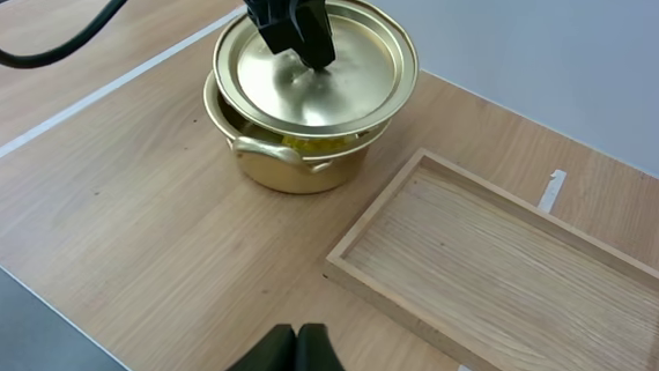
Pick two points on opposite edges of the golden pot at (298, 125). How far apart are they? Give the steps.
Physical size ≈ 18.3 cm
Edge pixels: (243, 170), (359, 0)
Size in pixels = √((359 - 243)² + (170 - 0)²) = 206 px
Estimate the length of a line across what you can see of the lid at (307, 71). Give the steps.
Physical size ≈ 16.6 cm
Edge pixels: (222, 92), (413, 46)
Size in pixels = √((413 - 222)² + (92 - 46)²) = 196 px
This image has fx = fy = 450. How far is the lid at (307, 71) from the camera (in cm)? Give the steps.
Depth = focal length × physical size / size in pixels = 450 × 16.6 / 196 = 38.1 cm
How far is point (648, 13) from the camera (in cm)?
38.5
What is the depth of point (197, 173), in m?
0.414
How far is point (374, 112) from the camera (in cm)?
35.1
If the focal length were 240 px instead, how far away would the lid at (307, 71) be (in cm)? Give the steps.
Depth = focal length × physical size / size in pixels = 240 × 16.6 / 196 = 20.3 cm
